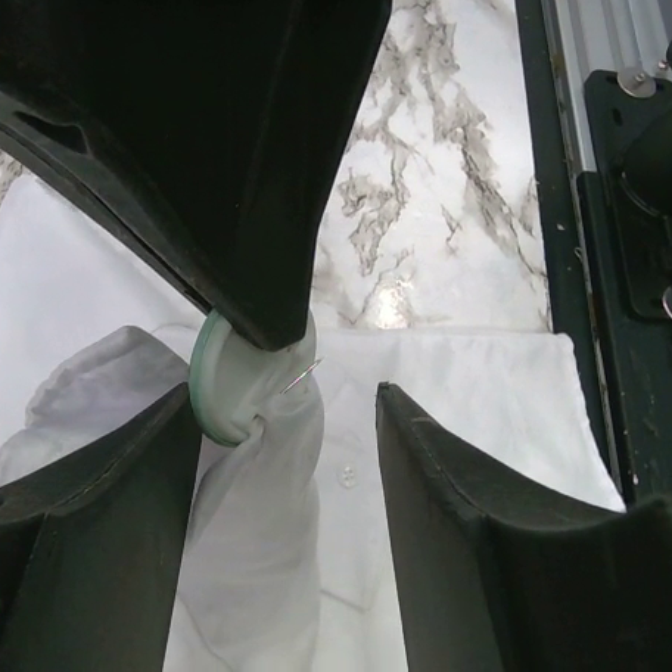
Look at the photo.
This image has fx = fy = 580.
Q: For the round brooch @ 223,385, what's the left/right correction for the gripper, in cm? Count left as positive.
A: 1.3
